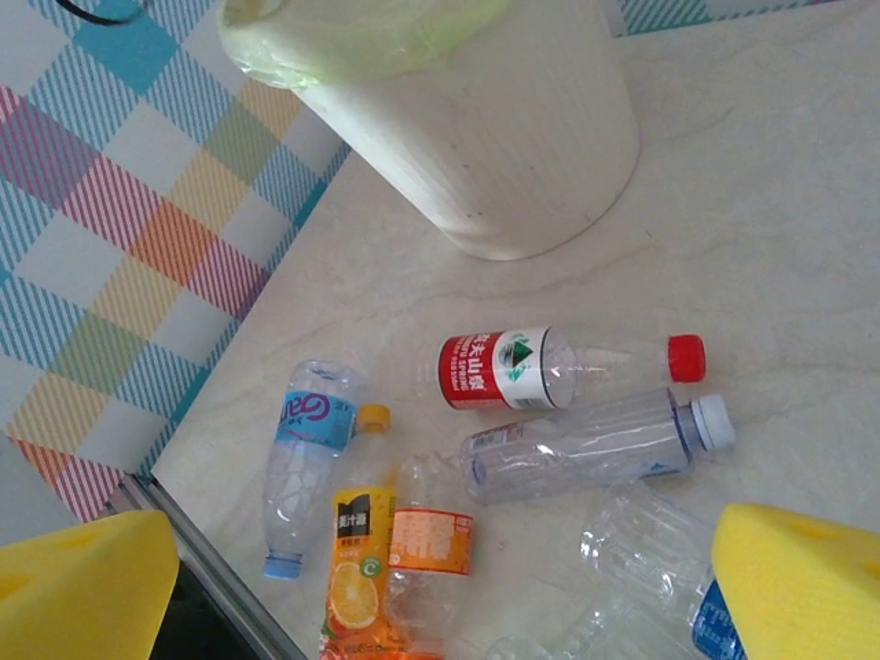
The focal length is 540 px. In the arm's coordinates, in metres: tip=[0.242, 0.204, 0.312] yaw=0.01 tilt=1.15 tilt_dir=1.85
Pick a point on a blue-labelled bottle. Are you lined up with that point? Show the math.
Blue-labelled bottle: pixel (325, 398)
Where the gripper would land, going straight down: (702, 649)
Error right in the image: about -0.269 m
Error up in the image: about 0.215 m
Image right, in the arm's axes = (cos(yaw), sin(yaw)) = (cos(0.01), sin(0.01)) = (1.000, 0.010)
Image up, in the arm's axes = (-sin(yaw), cos(yaw)) = (-0.010, 1.000)
Move = error right * image right + error up * image up = -0.269 * (1.000, 0.010) + 0.215 * (-0.010, 1.000) = (-0.271, 0.212) m
Goal = tip + move = (0.242, 0.204) + (-0.271, 0.212) = (-0.029, 0.416) m
Length of the move = sqrt((-0.271)^2 + 0.212^2) = 0.344 m
Lined up (within 0.02 m)? 0.344 >= 0.02, so no
